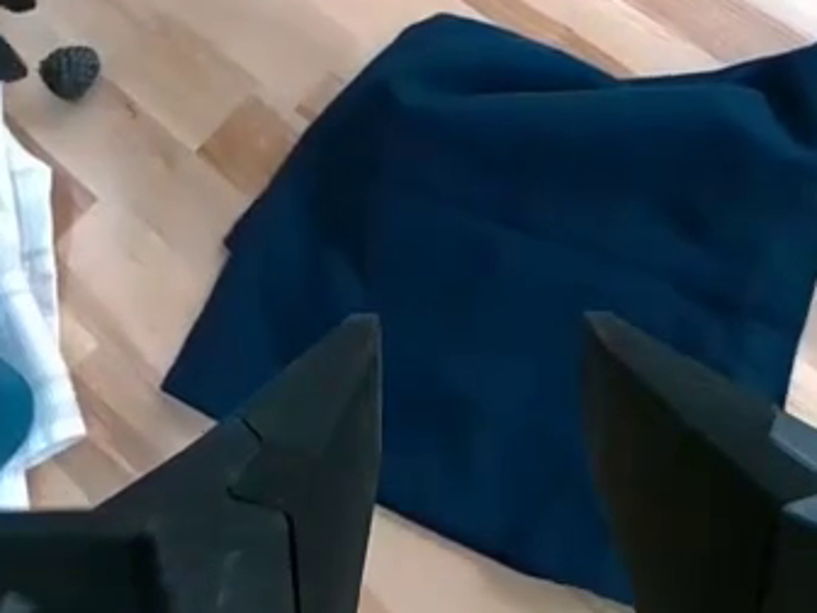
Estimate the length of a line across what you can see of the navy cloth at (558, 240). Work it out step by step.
True size ~ 21.5 cm
Edge pixels: (308, 127), (793, 347)
Size in pixels = sqrt((793 - 308)**2 + (347 - 127)**2) = 533 px
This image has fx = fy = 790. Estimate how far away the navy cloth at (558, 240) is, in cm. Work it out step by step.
Distance = focal length * true size / size in pixels = 790 * 21.5 / 533 = 31.9 cm
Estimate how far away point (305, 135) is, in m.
0.349
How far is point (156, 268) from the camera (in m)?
0.344
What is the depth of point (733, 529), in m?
0.065
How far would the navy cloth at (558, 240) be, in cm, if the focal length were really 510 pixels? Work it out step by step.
Distance = focal length * true size / size in pixels = 510 * 21.5 / 533 = 20.6 cm
